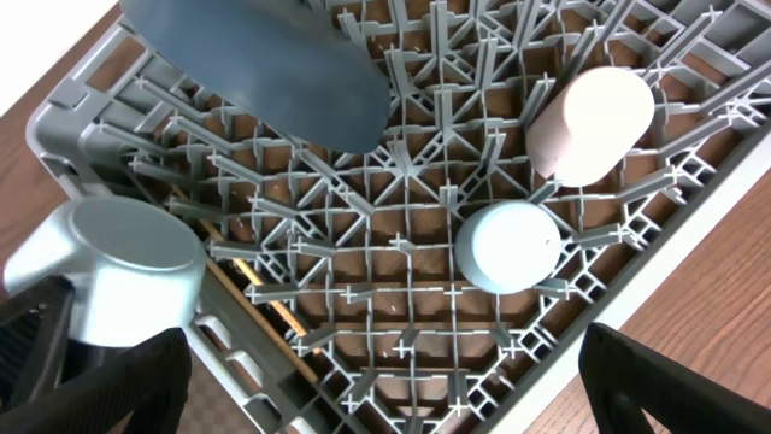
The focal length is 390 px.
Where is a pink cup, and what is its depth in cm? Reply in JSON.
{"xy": [590, 125], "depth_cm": 26.1}
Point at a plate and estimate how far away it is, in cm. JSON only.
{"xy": [266, 72], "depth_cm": 22.0}
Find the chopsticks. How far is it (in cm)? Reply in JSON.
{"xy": [254, 314], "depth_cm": 36.8}
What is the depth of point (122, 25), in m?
0.35
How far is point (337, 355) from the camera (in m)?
0.36
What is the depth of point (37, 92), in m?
0.48
